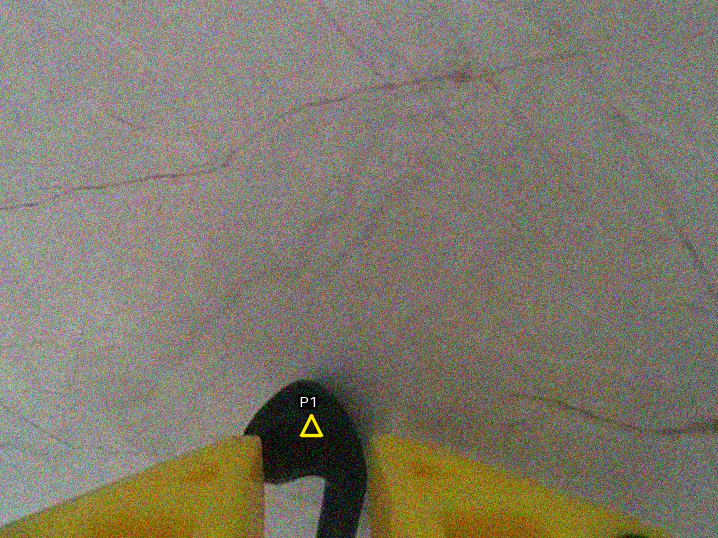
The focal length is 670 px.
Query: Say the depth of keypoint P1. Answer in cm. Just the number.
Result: 10
